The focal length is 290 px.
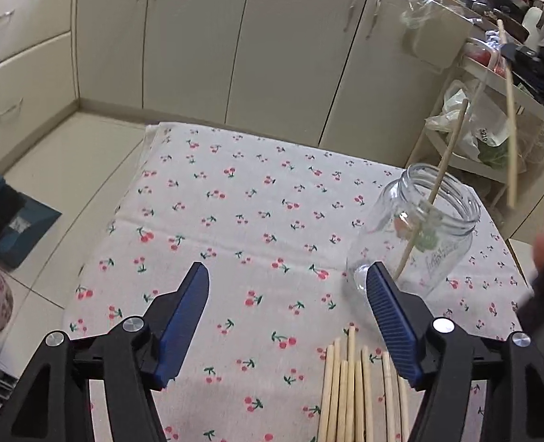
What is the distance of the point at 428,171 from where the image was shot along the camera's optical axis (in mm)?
194

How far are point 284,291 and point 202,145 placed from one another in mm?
216

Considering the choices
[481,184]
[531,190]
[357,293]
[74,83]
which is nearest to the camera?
[357,293]

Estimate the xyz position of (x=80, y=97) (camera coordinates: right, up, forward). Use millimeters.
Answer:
(-905, 545, 1049)

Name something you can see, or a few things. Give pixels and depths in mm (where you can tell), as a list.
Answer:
- cherry-print tablecloth [241,206]: 298 mm
- blue dustpan [15,220]
- clear glass jar [420,234]
- single chopstick [510,121]

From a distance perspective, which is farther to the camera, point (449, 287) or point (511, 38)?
point (511, 38)

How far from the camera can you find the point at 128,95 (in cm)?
102.9

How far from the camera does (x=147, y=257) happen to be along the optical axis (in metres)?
0.229

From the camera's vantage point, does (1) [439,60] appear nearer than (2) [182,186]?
No

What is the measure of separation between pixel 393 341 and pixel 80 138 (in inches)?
49.94

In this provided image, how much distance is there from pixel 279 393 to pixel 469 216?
0.185m

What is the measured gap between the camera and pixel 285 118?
1.031 meters

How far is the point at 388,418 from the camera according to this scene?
0.555 feet

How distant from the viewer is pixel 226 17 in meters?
0.779

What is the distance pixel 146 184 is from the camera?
0.934 ft

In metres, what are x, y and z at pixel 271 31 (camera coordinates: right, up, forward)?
(-0.010, 0.613, 0.800)

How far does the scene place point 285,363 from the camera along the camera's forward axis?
0.196 metres

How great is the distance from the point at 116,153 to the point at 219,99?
1.463 ft
